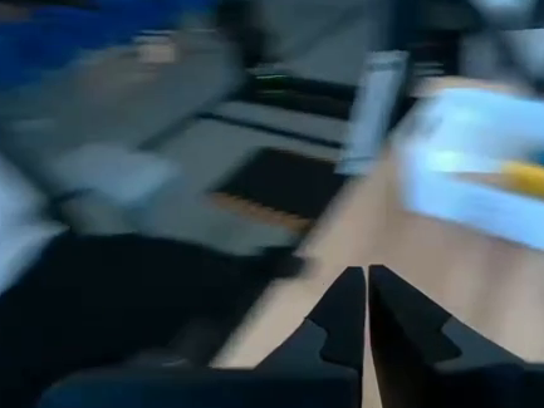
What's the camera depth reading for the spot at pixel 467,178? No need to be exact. about 44 centimetres
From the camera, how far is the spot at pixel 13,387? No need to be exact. about 52 centimetres
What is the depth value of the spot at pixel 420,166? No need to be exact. about 39 centimetres
